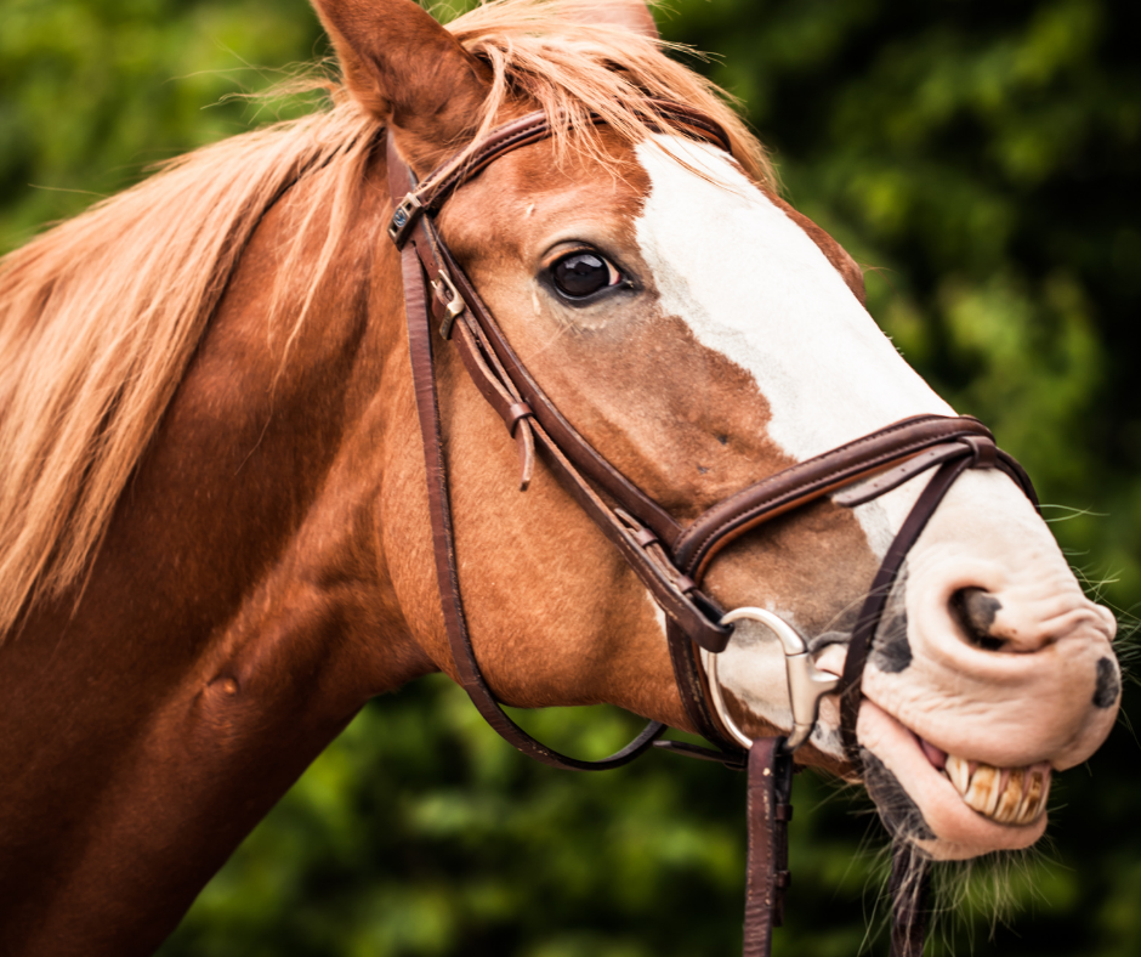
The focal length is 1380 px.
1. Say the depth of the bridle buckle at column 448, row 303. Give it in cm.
81.5cm.
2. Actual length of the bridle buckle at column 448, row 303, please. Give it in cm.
That's around 4.0cm.
